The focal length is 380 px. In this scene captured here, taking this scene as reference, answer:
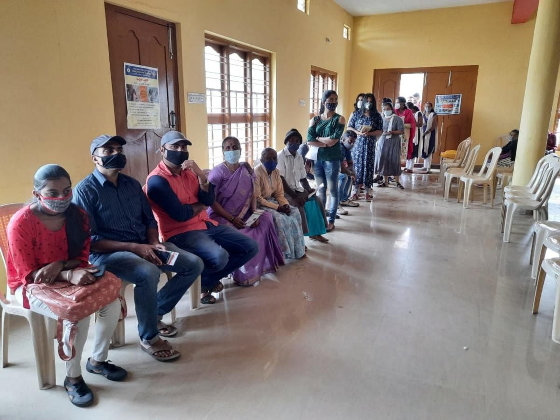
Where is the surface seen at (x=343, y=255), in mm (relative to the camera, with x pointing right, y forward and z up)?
(593, 3609, -427)

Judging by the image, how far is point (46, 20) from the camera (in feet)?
8.71

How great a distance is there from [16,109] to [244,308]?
199cm

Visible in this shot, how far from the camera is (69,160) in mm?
2908

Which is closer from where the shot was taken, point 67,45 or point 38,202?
point 38,202

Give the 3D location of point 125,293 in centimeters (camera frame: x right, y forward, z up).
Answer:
(-117, 293, -63)

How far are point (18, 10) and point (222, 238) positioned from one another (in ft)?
6.42

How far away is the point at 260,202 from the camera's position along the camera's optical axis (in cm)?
324

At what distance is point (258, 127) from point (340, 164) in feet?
6.30

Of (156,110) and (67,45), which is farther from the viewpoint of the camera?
(156,110)

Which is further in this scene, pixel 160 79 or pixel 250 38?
pixel 250 38

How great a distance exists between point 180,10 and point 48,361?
3435 mm

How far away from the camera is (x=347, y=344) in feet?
7.26

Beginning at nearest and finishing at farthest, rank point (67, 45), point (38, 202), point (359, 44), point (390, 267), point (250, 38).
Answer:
point (38, 202) < point (67, 45) < point (390, 267) < point (250, 38) < point (359, 44)

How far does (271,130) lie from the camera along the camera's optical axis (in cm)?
623

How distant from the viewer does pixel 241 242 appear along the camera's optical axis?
2.70 m

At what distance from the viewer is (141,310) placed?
6.64ft

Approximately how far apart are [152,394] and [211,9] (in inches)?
160

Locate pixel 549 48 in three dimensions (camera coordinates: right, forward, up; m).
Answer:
(3.19, 4.55, 1.91)

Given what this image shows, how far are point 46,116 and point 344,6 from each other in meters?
7.53

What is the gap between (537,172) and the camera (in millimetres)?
4113

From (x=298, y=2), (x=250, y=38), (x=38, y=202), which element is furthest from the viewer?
(x=298, y=2)

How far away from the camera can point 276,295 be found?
2.81 meters
